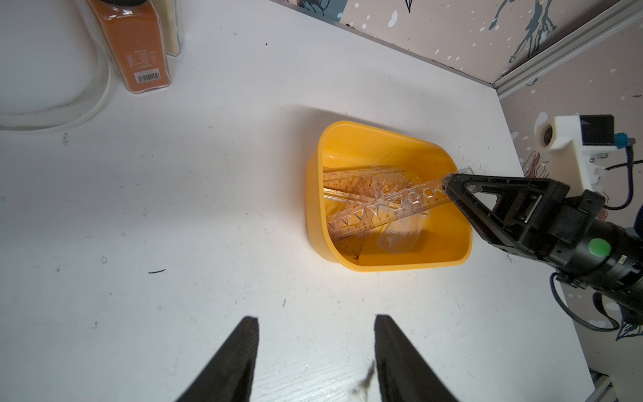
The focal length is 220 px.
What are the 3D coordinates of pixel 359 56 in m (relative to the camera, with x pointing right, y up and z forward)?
(0.076, 0.244, 0.418)

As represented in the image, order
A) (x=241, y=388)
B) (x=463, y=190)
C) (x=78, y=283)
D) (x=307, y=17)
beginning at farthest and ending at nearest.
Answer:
1. (x=307, y=17)
2. (x=463, y=190)
3. (x=78, y=283)
4. (x=241, y=388)

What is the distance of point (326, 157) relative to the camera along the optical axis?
31.7 cm

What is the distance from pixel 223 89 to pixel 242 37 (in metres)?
0.090

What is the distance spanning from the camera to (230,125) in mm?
277

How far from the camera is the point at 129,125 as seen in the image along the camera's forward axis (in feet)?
0.752

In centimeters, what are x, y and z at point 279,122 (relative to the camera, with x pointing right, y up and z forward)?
(-5.3, 9.4, 30.7)

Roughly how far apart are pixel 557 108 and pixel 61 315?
98.6 centimetres

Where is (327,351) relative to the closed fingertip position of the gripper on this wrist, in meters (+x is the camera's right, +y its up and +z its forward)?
(0.011, -0.115, 0.163)

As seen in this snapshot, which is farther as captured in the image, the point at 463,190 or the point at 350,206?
the point at 350,206

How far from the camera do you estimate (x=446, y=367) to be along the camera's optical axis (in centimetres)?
32.6

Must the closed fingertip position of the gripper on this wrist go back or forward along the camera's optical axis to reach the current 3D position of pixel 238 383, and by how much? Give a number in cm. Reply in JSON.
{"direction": "back", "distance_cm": 2.1}

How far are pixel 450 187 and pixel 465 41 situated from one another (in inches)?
19.78

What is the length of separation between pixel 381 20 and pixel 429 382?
55.8 cm

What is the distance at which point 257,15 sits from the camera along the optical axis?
33.9 centimetres

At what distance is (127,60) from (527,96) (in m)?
0.911

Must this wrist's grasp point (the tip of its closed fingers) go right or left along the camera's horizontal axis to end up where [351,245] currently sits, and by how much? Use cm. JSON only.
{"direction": "right", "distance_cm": 4.4}

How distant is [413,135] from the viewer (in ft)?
1.413

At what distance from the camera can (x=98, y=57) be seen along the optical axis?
0.205 meters

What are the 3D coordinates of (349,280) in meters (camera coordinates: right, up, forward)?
(0.040, -0.102, 0.293)

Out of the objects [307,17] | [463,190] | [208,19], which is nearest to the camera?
[463,190]

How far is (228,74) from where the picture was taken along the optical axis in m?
0.293

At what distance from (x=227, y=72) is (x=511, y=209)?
348 mm

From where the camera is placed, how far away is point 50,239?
18.5cm

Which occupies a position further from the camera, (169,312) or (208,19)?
(208,19)

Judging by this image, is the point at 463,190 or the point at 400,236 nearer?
the point at 463,190

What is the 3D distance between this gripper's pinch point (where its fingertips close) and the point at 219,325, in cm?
17.1
